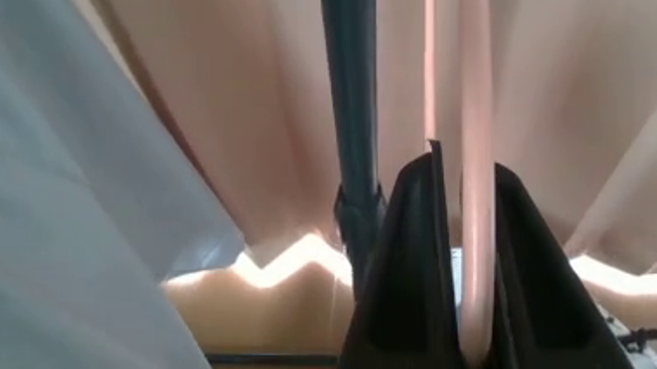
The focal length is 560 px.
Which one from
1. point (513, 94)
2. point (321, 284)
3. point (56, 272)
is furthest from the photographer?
point (321, 284)

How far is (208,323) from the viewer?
3.431ft

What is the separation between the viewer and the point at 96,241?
476mm

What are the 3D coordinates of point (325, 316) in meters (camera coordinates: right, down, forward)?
(-0.003, 0.241, 1.038)

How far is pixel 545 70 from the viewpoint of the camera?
66.9 centimetres

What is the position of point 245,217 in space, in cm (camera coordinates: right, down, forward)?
(-13.6, 5.6, 98.4)

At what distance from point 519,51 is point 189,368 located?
0.516 meters

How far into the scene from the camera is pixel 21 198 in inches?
15.95

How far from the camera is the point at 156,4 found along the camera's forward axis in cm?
57.1

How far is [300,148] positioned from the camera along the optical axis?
0.844 m

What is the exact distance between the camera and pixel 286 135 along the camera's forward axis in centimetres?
80.8

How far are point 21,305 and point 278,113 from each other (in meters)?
0.424

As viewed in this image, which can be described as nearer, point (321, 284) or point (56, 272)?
point (56, 272)

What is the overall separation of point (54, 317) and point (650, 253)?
94.7 cm

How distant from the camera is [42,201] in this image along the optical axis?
1.384 ft

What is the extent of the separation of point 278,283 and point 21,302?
692mm

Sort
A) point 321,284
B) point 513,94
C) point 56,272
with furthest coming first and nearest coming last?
point 321,284
point 513,94
point 56,272

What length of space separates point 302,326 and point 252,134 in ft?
1.355

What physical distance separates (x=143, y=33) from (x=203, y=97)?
11.8cm

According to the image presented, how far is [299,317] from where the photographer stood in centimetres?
104.0

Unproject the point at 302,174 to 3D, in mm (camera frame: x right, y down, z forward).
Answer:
(-38, -16, 914)
